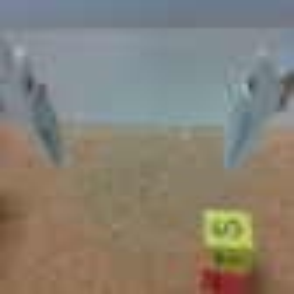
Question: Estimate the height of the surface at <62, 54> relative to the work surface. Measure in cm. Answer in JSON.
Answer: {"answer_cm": 8.5}

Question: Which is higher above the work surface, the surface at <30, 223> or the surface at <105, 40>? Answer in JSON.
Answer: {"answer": "surface at <105, 40>"}

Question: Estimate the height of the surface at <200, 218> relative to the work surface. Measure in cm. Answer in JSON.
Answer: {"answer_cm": 0.0}

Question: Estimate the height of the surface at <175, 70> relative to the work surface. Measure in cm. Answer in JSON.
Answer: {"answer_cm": 6.4}

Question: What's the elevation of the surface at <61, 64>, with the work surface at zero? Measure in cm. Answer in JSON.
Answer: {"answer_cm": 7.2}

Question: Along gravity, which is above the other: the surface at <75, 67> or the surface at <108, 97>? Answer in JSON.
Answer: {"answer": "surface at <75, 67>"}

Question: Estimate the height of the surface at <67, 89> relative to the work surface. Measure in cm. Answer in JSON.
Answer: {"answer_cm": 4.0}

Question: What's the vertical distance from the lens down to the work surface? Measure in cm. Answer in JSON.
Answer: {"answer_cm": 31.6}

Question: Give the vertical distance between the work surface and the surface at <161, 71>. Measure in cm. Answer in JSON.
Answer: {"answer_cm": 6.3}

